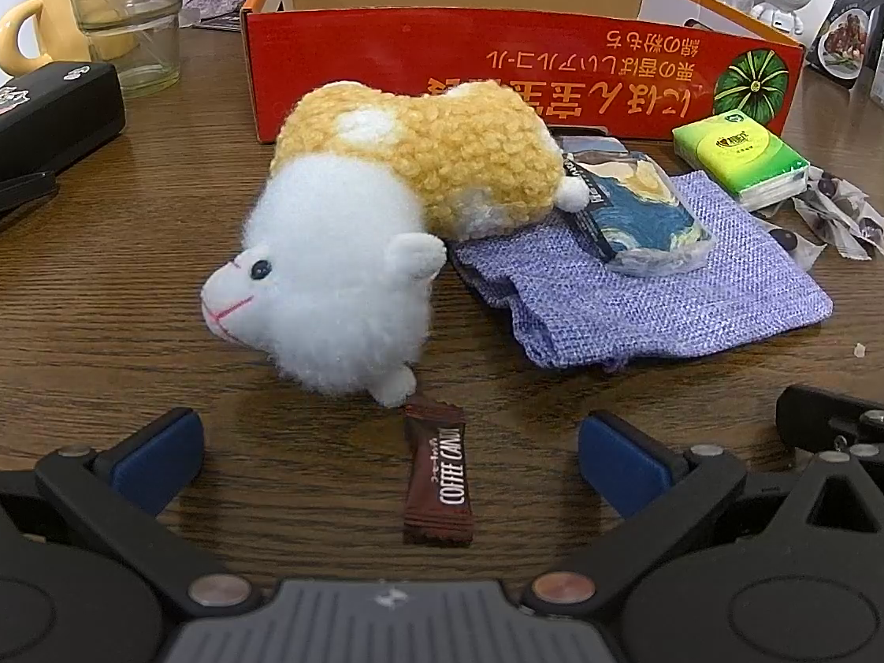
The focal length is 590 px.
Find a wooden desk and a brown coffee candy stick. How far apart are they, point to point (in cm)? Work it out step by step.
Wooden desk: at (43, 312), depth ~ 19.0 cm
Brown coffee candy stick: at (438, 477), depth ~ 14.0 cm
Gap in the image plane ~ 14.5 cm
Depth gap = 19.0 - 14.0 = 5.0 cm
Total distance = sqrt(gap in the image plane**2 + depth gap**2) = sqrt(14.5**2 + 5.0**2) = 15.3 cm
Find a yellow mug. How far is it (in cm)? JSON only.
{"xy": [35, 28], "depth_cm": 39.9}
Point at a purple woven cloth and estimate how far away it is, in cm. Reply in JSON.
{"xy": [673, 296], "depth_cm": 18.6}
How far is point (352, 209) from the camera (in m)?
0.156
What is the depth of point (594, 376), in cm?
17.2
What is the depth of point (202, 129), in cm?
30.9
